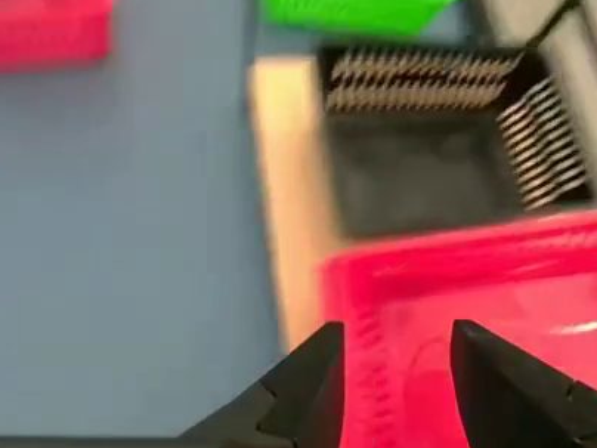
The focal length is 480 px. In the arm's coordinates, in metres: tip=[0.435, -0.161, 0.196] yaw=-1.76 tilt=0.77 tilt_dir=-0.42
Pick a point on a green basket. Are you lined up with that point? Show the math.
Green basket: at (405, 15)
Where the gripper would land if lowered straight down: (295, 407)
Gap right in the picture ≈ 0.068 m
Gap up in the picture ≈ 0.289 m
Picture right, in the arm's axes = (cos(yaw), sin(yaw)) = (cos(-1.76), sin(-1.76)) = (-0.188, -0.982)
Picture up, in the arm's axes = (-sin(yaw), cos(yaw)) = (0.982, -0.188)
Move = gap right × picture right + gap up × picture up = 0.068 × (-0.188, -0.982) + 0.289 × (0.982, -0.188) = (0.271, -0.121) m
Goal = tip + move = (0.435, -0.161) + (0.271, -0.121) = (0.706, -0.282) m
Distance to move = √(0.271² + (-0.121)²) = 0.297 m
Lined up (within 0.02 m)? 0.297 ≥ 0.02, so no
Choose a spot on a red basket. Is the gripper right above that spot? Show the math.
Red basket: at (2, 30)
Where the gripper would land if lowered straight down: (295, 407)
Gap right in the picture ≈ -0.190 m
Gap up in the picture ≈ 0.206 m
Picture right, in the arm's axes = (cos(yaw), sin(yaw)) = (cos(-1.76), sin(-1.76)) = (-0.188, -0.982)
Picture up, in the arm's axes = (-sin(yaw), cos(yaw)) = (0.982, -0.188)
Move = gap right × picture right + gap up × picture up = -0.190 × (-0.188, -0.982) + 0.206 × (0.982, -0.188) = (0.238, 0.148) m
Goal = tip + move = (0.435, -0.161) + (0.238, 0.148) = (0.673, -0.013) m
Distance to move = √(0.238² + 0.148²) = 0.280 m
Lined up (within 0.02 m)? 0.280 ≥ 0.02, so no
